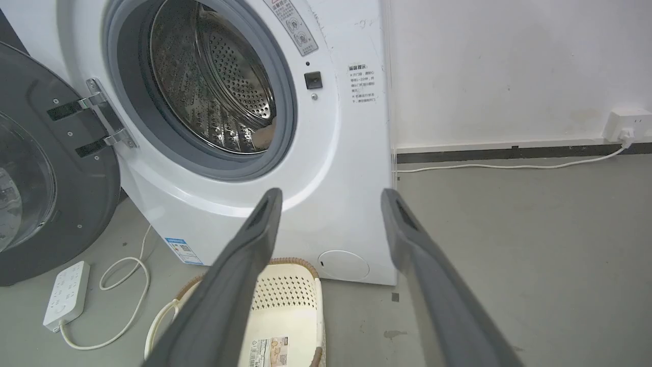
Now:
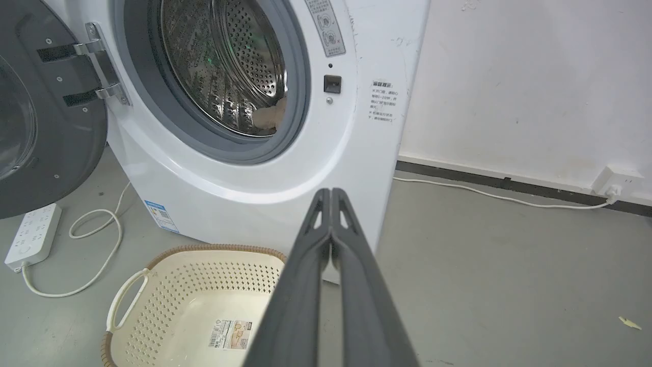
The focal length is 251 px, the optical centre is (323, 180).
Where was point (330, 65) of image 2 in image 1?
[307, 63]
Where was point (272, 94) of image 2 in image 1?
[267, 116]
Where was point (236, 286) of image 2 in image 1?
[266, 304]
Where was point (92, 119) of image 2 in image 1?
[105, 165]
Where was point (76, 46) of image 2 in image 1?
[80, 101]
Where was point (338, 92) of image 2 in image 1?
[320, 86]
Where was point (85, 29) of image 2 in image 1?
[86, 85]
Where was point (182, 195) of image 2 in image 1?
[199, 224]
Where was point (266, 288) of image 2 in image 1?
[295, 301]
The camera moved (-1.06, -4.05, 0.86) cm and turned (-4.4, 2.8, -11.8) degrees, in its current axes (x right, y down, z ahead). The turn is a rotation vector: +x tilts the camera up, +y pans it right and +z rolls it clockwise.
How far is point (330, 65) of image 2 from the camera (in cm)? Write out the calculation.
Same point in image 1: (307, 63)
Lens distortion: small
Corrected for the turn = (307, 63) rotated by (4.4, -2.8, 11.8) degrees = (321, 36)
Disparity in y = 36 − 65 = -29 px
Pixels from centre = 36 − 180 = -144 px
Depth = (focal length × move down − pixels from centre × move ahead) / disparity = (251 × (-4.05) − (-144) × 0.86) / (-29) = (-1016.55 − (-123.84)) / (-29) = -892.71 / (-29) = 30.8 cm
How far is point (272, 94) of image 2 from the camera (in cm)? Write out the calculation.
Same point in image 1: (267, 116)
Lens distortion: small
Corrected for the turn = (267, 116) rotated by (4.4, -2.8, 11.8) degrees = (269, 82)
Disparity in y = 82 − 94 = -12 px
Pixels from centre = 82 − 180 = -98 px
Depth = (focal length × move down − pixels from centre × move ahead) / disparity = (251 × (-4.05) − (-98) × 0.86) / (-12) = (-1016.55 − (-84.28)) / (-12) = -932.27 / (-12) = 77.7 cm
